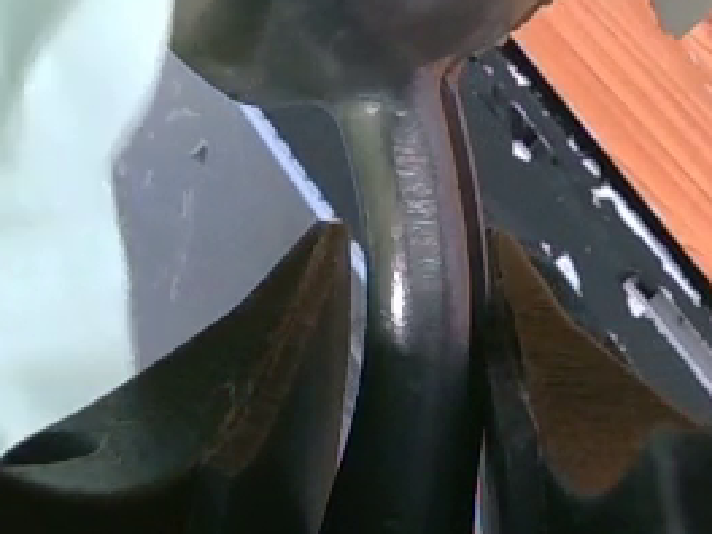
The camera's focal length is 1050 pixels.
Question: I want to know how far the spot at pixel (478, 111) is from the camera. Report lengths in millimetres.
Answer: Around 358 millimetres

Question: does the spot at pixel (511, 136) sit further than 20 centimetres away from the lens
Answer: Yes

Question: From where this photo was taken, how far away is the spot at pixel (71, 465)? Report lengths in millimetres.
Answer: Around 74 millimetres

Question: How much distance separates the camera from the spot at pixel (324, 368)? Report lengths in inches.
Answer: Around 4.9 inches

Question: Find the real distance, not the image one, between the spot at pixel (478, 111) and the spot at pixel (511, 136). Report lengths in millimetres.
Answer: Around 15 millimetres

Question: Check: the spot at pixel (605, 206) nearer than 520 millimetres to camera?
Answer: Yes

